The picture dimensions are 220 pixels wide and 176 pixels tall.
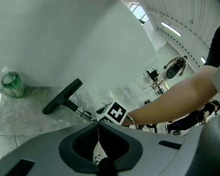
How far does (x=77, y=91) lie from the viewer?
18.93 inches

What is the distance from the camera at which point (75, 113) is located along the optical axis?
0.382 metres

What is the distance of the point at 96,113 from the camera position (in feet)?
1.596

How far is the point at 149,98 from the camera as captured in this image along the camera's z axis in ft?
5.195

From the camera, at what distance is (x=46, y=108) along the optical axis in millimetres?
247

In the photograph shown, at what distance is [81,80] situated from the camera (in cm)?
46.4

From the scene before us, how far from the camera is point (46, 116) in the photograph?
25.4 cm

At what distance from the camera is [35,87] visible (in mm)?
272

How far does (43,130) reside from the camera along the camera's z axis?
207 mm

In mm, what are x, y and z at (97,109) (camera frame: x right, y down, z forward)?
(-95, 172, 508)

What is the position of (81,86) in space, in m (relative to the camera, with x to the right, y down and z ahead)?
(-0.231, -0.016, 0.527)

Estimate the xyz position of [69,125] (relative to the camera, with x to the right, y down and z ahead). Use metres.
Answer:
(-0.229, 0.224, 0.316)
